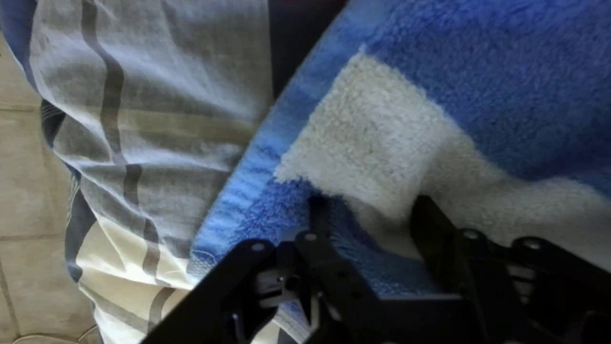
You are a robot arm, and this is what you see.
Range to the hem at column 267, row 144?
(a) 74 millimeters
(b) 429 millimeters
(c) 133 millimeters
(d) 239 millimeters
(c) 133 millimeters

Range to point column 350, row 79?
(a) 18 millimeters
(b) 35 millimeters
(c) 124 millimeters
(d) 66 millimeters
(c) 124 millimeters

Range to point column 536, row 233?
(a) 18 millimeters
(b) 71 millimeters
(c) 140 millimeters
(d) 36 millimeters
(c) 140 millimeters

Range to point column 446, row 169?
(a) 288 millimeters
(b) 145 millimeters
(b) 145 millimeters

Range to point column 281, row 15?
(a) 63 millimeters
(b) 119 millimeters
(b) 119 millimeters

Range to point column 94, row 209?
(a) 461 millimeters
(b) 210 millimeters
(b) 210 millimeters

